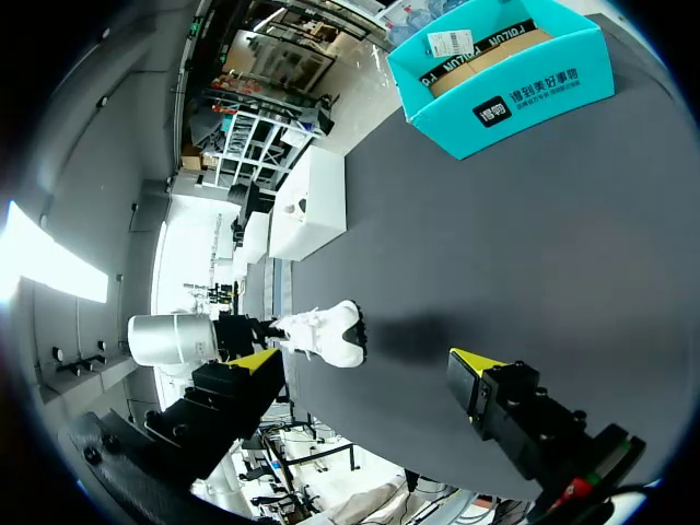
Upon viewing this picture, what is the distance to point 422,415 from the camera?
407 millimetres

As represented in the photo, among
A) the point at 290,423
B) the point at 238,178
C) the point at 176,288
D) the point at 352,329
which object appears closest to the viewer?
the point at 352,329

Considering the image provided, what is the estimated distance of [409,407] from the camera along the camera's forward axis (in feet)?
1.43

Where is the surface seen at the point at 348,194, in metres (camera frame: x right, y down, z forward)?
(-0.060, -0.246, 0.724)

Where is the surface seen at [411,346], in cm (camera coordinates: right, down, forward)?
(9.6, 16.3, 46.2)

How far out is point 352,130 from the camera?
7.838 ft

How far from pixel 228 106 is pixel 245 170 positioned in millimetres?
2134

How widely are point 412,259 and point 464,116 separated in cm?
30.8

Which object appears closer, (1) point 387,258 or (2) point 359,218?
(1) point 387,258

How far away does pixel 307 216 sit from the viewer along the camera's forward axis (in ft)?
2.03

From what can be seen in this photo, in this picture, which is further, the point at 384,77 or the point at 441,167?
the point at 384,77

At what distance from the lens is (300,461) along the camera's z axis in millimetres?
1360

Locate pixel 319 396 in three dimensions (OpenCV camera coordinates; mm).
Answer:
(-176, 479, 759)

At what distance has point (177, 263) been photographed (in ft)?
11.31

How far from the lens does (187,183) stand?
12.227 ft

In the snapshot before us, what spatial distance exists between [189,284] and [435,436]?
178.1cm

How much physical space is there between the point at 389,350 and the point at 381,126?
64.9cm

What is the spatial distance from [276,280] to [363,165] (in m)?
0.92

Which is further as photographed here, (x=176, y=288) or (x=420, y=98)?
(x=176, y=288)

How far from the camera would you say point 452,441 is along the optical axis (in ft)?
1.10

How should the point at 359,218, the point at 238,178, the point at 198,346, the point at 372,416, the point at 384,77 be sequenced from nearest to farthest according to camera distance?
the point at 198,346, the point at 372,416, the point at 359,218, the point at 384,77, the point at 238,178

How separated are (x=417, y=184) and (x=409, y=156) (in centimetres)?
9.0

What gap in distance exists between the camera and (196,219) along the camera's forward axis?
3829mm
